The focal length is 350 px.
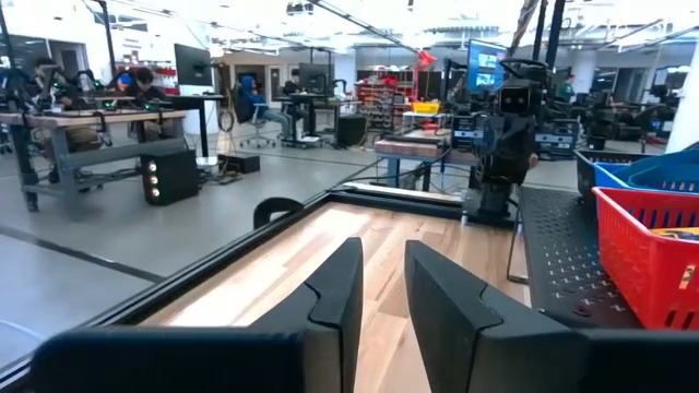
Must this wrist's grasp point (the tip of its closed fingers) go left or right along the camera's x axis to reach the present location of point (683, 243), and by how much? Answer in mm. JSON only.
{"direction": "right", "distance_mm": 161}

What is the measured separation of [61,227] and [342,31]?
3794 millimetres

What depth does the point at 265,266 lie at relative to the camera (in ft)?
1.629

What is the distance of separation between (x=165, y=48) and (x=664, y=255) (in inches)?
207.30

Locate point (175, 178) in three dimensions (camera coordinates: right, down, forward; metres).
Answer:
(-1.809, -0.213, 3.608)

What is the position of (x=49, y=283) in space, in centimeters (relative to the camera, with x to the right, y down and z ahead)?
(-186.8, 52.0, 216.2)

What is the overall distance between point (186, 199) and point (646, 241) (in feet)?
13.047

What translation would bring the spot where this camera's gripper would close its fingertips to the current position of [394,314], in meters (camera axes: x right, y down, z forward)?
(0.037, 0.108, 0.278)

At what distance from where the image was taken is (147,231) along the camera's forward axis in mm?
2862

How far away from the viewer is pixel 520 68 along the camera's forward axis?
57.6 centimetres

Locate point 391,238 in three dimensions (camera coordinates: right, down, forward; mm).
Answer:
(66, 65, 588)

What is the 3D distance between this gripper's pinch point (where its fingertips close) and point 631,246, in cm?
19.0

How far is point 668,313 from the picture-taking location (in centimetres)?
19.1

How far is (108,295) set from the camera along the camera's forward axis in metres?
2.033

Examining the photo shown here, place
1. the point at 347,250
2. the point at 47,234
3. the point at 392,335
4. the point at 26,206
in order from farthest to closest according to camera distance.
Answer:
the point at 26,206
the point at 47,234
the point at 392,335
the point at 347,250

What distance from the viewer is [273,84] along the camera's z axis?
4928 mm

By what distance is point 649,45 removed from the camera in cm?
390.0

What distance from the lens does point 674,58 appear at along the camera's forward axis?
3837mm

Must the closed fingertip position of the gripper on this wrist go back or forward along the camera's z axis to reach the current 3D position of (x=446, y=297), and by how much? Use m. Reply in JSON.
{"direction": "back", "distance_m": 0.040}

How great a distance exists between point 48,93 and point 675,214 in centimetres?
382.8

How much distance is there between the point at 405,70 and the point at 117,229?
3671 mm

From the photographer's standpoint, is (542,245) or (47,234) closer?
(542,245)

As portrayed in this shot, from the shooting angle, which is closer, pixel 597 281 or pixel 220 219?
pixel 597 281

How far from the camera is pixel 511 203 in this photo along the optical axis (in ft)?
2.175

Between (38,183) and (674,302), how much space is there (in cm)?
455.1

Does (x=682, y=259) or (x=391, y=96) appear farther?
(x=391, y=96)

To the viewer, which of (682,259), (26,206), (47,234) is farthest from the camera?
(26,206)
